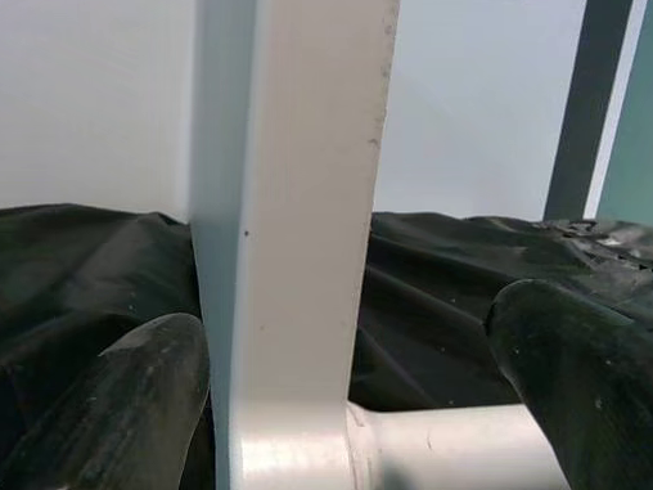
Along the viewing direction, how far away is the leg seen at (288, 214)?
15.5 centimetres.
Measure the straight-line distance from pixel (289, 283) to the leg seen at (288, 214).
2.2 centimetres.
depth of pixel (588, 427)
7.5 centimetres.
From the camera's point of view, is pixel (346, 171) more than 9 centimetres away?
Yes.
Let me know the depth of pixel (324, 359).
17.0 centimetres.
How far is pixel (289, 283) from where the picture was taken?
16.1 centimetres.
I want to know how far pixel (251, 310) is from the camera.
16.0 centimetres.
